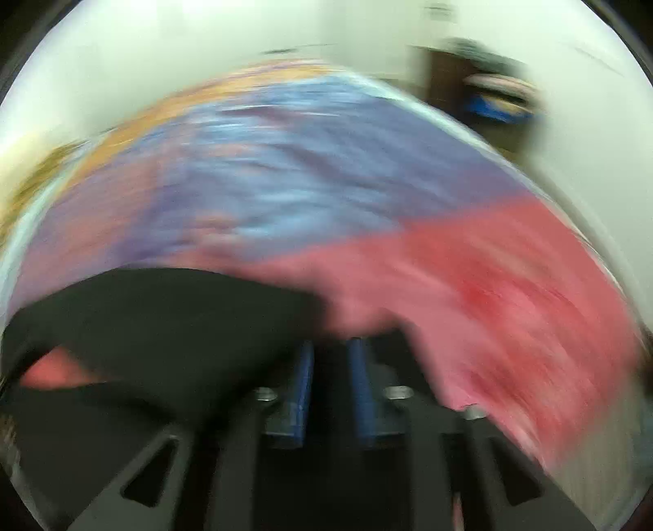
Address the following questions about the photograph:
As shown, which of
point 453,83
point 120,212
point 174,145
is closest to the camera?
point 120,212

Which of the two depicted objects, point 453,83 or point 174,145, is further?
point 453,83

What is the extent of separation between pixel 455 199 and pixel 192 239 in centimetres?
24.8

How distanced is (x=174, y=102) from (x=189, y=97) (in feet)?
0.236

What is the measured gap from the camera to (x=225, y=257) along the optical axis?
18.9 cm

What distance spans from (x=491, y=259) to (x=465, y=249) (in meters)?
0.025

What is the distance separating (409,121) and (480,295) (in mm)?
288

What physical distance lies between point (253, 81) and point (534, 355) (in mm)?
865

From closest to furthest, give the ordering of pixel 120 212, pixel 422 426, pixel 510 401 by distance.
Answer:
pixel 422 426 → pixel 510 401 → pixel 120 212

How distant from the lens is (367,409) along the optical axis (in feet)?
0.232

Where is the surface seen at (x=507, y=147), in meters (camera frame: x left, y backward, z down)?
(-1.087, -1.097, -0.822)

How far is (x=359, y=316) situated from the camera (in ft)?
0.510

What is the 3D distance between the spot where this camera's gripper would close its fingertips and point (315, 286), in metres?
0.054

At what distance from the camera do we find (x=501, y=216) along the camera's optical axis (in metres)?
0.197

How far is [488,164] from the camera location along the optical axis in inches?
9.69

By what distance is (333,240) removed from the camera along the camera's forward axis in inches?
7.48

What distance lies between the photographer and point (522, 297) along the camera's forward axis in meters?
0.151

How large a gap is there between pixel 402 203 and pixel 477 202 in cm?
8.1

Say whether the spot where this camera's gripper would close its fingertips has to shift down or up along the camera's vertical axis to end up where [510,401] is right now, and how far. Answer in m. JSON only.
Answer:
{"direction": "down", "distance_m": 0.033}

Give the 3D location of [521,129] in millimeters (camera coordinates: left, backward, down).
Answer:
(-1132, -959, -897)

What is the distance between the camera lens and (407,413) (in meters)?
0.065

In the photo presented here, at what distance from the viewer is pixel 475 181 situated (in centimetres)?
22.6

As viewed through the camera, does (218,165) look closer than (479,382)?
No

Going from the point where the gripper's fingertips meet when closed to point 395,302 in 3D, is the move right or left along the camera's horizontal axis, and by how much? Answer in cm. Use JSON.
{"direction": "right", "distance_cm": 4.1}

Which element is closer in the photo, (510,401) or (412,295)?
(510,401)

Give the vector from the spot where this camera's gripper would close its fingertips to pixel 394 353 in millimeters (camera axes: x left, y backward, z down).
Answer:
(-36, -8, 5)

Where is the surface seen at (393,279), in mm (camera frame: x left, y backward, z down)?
(-42, -168, -1)
